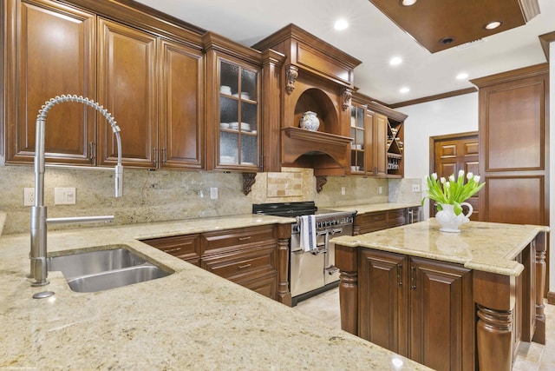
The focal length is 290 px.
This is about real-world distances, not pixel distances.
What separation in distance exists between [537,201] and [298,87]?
2.88 meters

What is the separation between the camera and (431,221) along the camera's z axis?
8.75ft

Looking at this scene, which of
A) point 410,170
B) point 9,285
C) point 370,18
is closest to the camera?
point 9,285

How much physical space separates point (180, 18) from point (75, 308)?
8.29ft

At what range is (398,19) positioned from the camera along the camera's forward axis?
1.53 metres

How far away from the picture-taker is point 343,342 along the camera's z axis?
1.90 ft

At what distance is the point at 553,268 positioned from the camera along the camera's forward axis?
2834mm

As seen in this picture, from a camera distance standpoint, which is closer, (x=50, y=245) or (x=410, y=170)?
(x=50, y=245)

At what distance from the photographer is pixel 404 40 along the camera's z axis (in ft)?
9.55

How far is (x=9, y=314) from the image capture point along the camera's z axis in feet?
2.30

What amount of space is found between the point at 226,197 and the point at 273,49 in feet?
5.15

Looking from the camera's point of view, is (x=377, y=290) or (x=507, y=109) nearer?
(x=377, y=290)

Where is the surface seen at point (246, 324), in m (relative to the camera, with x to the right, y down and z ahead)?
(-0.07, 0.31, 0.65)

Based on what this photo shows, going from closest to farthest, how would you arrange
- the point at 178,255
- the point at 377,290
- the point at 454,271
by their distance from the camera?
the point at 454,271, the point at 377,290, the point at 178,255

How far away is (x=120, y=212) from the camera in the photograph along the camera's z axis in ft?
7.75

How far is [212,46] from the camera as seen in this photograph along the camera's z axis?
249cm

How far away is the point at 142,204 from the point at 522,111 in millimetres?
4117

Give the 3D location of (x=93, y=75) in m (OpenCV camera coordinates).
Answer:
(-1.24, -0.74, 1.97)

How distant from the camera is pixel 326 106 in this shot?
3451 mm

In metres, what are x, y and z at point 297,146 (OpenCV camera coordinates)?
(0.20, -0.40, 2.98)

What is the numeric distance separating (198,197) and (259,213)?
28.7 inches

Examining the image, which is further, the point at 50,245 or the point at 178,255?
the point at 178,255

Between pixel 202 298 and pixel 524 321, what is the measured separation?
7.89ft
